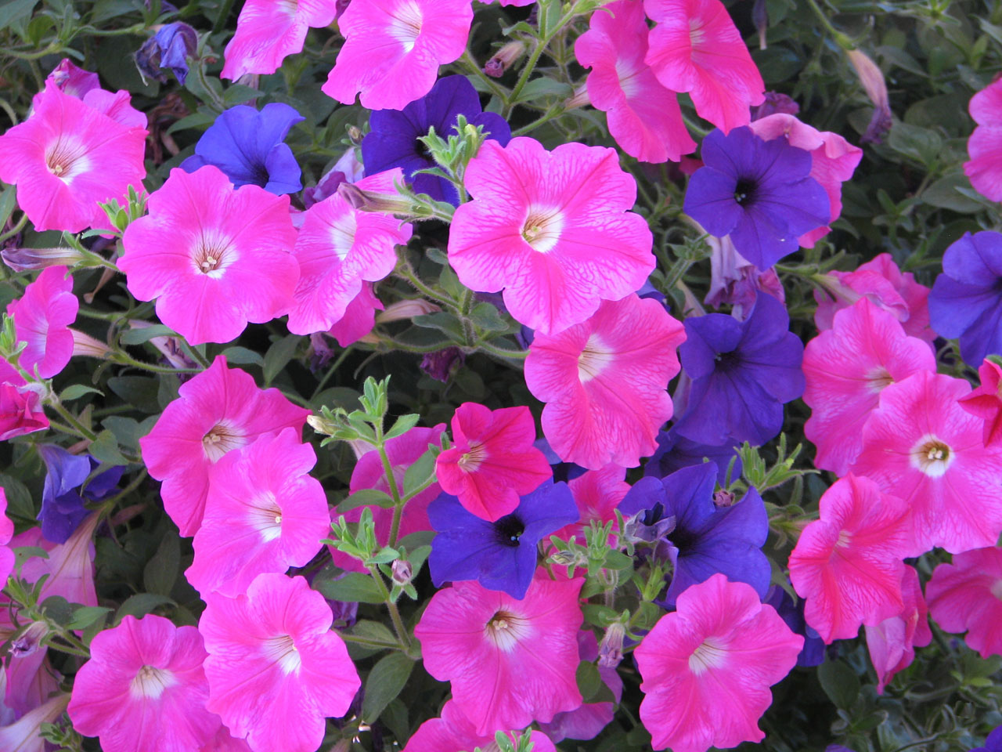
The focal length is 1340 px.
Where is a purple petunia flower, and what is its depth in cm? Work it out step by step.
Pixel: (496, 539)
Endpoints: (428, 562), (578, 512)
Span in pixels = sqrt((578 - 428)^2 + (562 - 512)^2) = 158 px
Real span ≈ 5.6 cm
Depth = focal length * real span / span in pixels = 1340 * 5.6 / 158 = 47.5 cm
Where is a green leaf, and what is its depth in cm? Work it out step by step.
Pixel: (385, 684)
Endpoints: (363, 719), (403, 654)
Span in pixels = sqrt((403 - 363)^2 + (719 - 654)^2) = 76 px
Real span ≈ 2.8 cm
Depth = focal length * real span / span in pixels = 1340 * 2.8 / 76 = 49.4 cm
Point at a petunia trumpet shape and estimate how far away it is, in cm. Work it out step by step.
Pixel: (551, 231)
Endpoints: (464, 204), (650, 269)
Span in pixels = sqrt((650 - 464)^2 + (269 - 204)^2) = 197 px
Real span ≈ 6.9 cm
Depth = focal length * real span / span in pixels = 1340 * 6.9 / 197 = 46.9 cm
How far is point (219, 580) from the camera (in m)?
0.481
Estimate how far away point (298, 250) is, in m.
0.498
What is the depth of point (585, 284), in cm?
46.7
